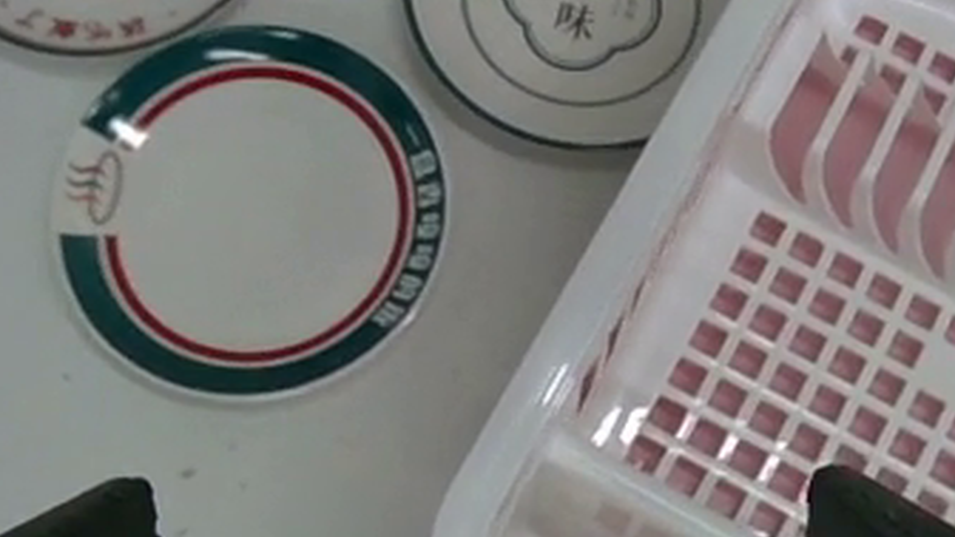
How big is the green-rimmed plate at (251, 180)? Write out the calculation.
Real size ≈ 17.7 cm
Edge pixels: (52, 214), (444, 214)
Apparent size = 444 − 52 = 392 px
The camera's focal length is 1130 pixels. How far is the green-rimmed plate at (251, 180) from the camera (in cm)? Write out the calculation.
Depth = focal length × real size / apparent size = 1130 × 17.7 / 392 = 51.0 cm
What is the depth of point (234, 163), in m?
0.520
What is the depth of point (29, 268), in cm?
50.7
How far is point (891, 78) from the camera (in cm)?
54.1
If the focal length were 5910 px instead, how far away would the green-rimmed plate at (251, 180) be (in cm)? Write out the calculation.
Depth = focal length × real size / apparent size = 5910 × 17.7 / 392 = 266.9 cm
